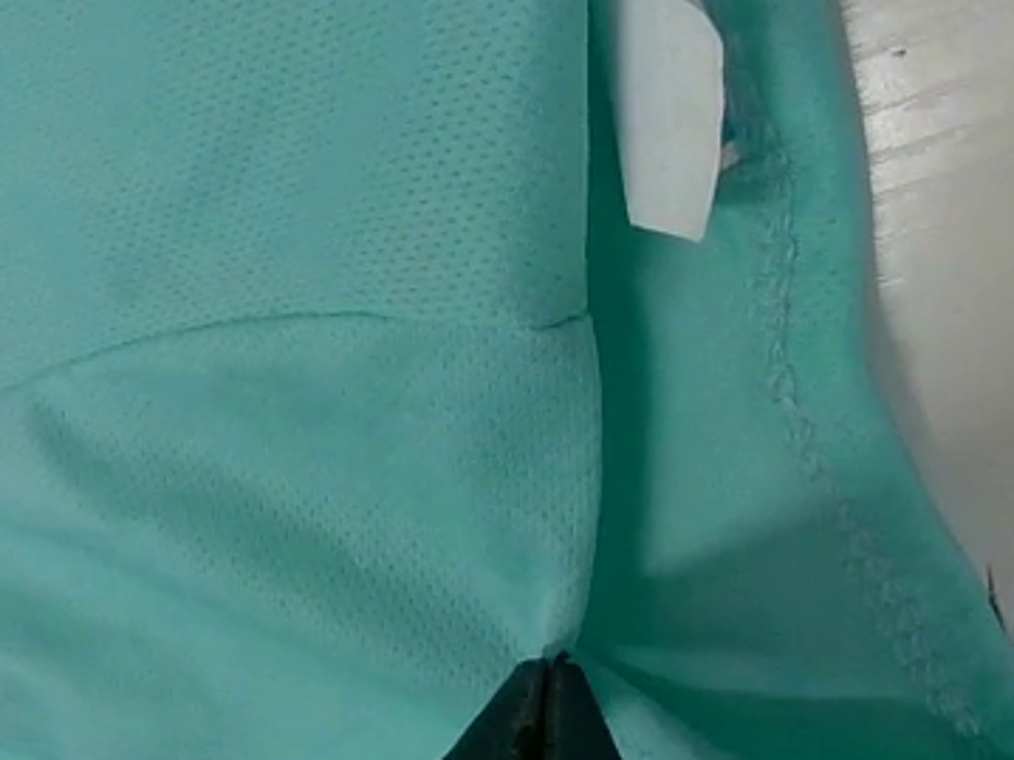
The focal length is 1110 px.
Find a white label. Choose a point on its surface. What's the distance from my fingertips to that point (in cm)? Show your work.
Where the fingertips would meet: pixel (549, 688), depth ~ 14.9 cm
White label: pixel (667, 88), depth ~ 11.9 cm
Forward = object depth - fingertip depth = 11.9 - 14.9 = -3.0 cm
Right of the fingertips ~ 1.4 cm
Down from the fingertips ~ -6.8 cm
Total distance = sqrt(forward**2 + right**2 + down**2) = sqrt((-3.0)**2 + 1.4**2 + (-6.8)**2) = 7.6 cm
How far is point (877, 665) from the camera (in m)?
0.138
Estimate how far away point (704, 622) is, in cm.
14.6
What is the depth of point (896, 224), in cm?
11.7
